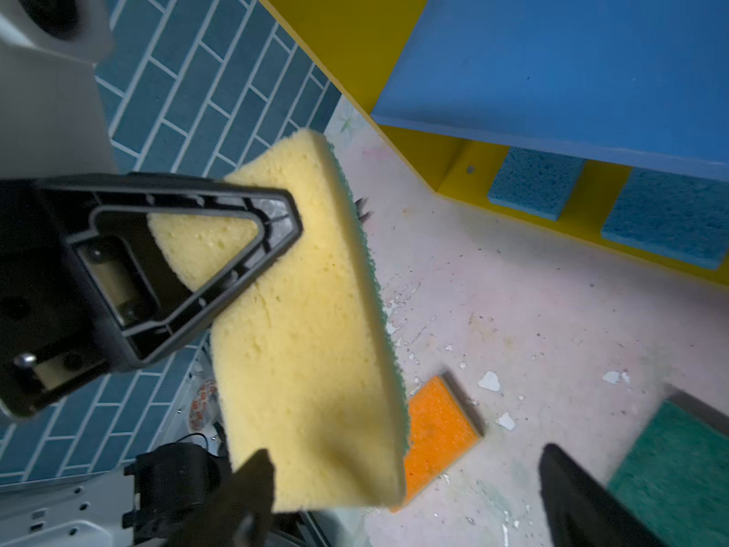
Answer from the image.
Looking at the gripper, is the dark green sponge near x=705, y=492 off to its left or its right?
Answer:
right
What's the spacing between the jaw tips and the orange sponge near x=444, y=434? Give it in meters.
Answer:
0.219 meters
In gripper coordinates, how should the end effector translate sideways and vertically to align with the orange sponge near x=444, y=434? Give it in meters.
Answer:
right 0.044 meters and down 0.163 meters
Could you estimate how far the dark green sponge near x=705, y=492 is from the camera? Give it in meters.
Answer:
0.194 meters
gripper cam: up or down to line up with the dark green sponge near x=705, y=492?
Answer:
down
